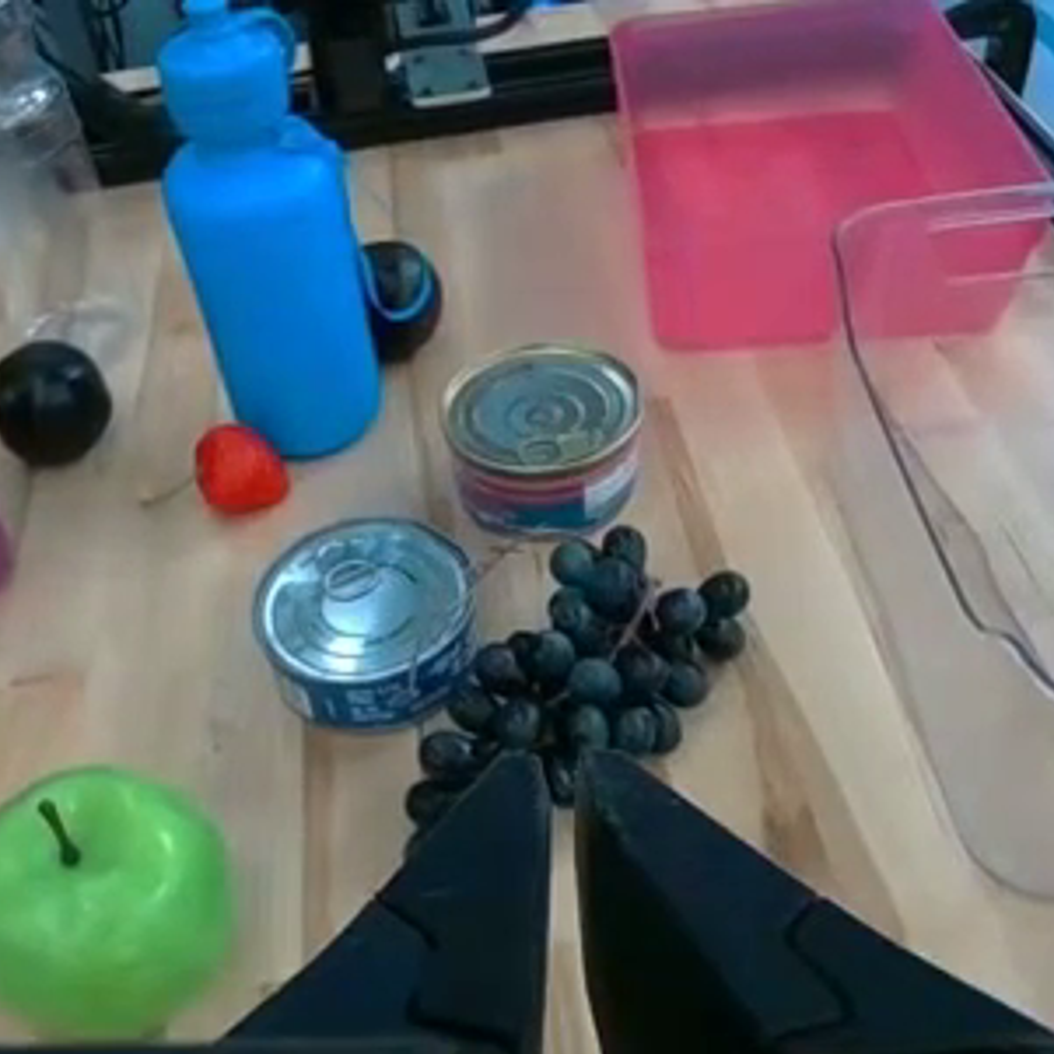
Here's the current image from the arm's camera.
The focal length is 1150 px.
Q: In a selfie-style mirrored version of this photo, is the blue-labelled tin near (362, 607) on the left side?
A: No
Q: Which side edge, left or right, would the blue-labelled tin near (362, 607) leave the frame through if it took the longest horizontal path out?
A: Right
